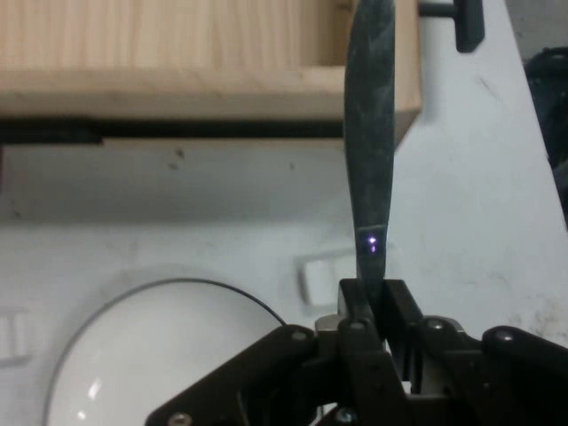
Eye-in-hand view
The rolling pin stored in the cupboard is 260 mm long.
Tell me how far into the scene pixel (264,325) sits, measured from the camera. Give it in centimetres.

36.7cm

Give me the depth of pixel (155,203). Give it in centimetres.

39.3cm

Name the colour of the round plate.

white

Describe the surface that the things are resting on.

They are on a white tabletop with some marks and scuffs on it.

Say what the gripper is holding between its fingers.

a knife

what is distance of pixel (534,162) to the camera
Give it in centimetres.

39.2cm

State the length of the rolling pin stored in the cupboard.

260 mm

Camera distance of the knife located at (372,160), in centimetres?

17.1cm

